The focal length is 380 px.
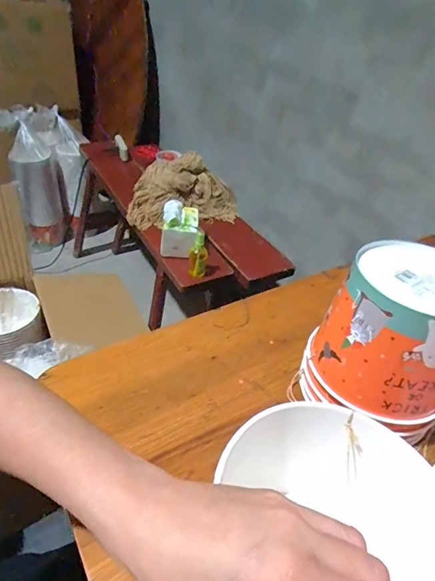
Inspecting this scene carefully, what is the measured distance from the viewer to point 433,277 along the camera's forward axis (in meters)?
0.391

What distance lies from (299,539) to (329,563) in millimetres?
15

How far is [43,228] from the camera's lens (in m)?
1.661

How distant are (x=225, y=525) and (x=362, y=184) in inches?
39.64

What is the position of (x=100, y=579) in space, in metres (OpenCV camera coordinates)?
(-0.097, 0.239, 0.313)

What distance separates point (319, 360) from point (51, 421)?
0.294m

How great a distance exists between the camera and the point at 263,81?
122.3 cm

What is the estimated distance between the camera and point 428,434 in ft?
1.457

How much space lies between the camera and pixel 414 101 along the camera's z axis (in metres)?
0.839

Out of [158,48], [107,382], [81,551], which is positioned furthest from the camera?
[158,48]

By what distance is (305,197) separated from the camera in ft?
3.902

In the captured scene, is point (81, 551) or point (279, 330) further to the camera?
point (279, 330)

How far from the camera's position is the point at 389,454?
11.63 inches

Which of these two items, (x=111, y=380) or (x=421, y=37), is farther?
(x=421, y=37)

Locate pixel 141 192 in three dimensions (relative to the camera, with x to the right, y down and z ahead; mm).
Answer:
(-222, -287, 1115)

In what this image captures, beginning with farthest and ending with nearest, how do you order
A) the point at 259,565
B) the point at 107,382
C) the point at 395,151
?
1. the point at 395,151
2. the point at 107,382
3. the point at 259,565

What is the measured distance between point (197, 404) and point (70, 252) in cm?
152.2

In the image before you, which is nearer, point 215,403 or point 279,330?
point 215,403

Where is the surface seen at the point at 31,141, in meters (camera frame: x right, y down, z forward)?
(-0.722, -0.575, 1.469)

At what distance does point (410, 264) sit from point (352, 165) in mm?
704

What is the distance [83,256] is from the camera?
5.865ft

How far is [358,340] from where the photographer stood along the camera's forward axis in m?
0.380

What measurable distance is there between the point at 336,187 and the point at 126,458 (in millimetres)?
1030
